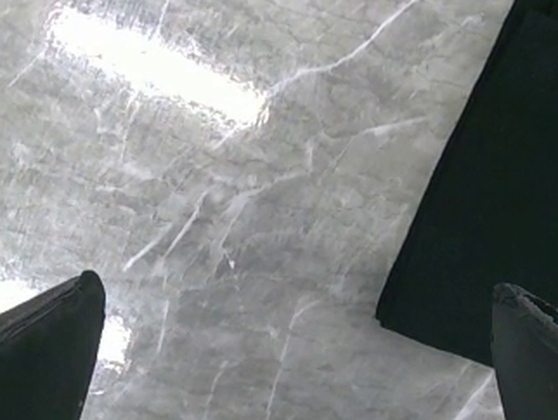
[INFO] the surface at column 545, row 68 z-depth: 26.3 cm
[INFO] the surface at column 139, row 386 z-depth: 25.9 cm
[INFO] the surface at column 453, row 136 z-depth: 26.2 cm
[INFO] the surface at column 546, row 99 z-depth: 26.4 cm
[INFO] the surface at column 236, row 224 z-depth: 25.8 cm
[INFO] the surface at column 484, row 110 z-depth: 26.2 cm
